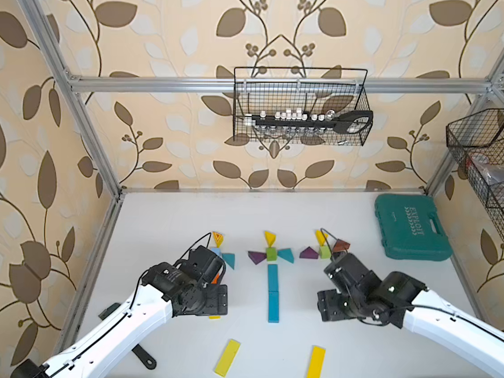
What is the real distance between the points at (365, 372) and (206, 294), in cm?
45.8
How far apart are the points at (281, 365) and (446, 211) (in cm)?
81.4
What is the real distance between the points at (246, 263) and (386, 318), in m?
0.556
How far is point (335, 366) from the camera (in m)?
0.839
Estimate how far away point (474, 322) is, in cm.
47.7
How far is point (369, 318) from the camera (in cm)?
56.4
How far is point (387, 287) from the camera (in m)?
0.551
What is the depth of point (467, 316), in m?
0.489
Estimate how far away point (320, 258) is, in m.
1.043
